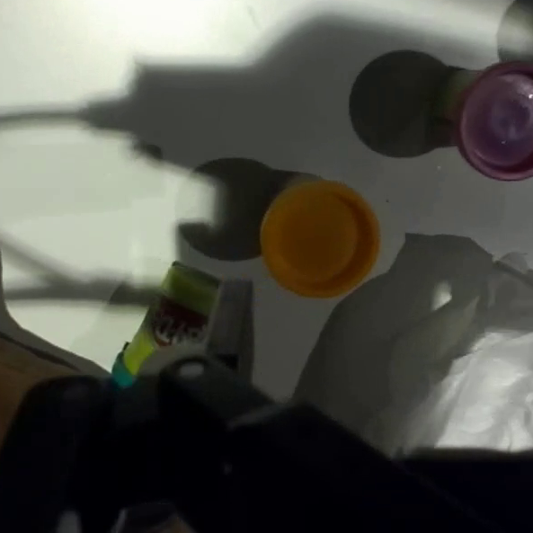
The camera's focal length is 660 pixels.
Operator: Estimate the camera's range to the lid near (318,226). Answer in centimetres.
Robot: 27.7
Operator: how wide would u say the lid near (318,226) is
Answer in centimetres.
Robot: 5.0
